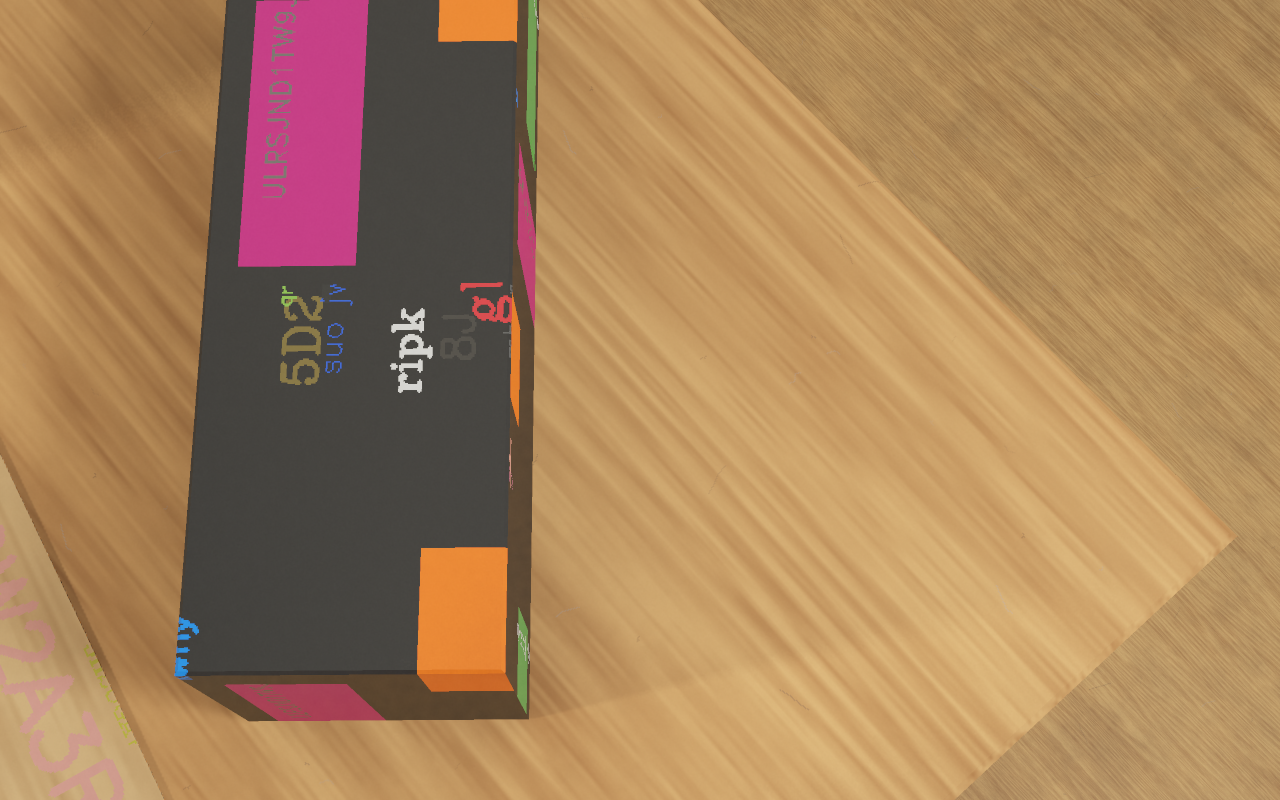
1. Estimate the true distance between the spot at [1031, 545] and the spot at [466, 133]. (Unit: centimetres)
approximately 17.7 cm
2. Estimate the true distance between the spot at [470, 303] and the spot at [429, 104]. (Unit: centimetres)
approximately 5.1 cm
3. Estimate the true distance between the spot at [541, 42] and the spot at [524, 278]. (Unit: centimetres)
approximately 9.4 cm
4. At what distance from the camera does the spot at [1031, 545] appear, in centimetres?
approximately 45.0 cm
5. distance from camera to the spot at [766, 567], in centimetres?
approximately 44.9 cm
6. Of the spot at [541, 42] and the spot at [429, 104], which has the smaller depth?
the spot at [429, 104]
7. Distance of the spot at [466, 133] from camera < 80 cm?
yes
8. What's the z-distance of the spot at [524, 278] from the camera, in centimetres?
approximately 43.4 cm
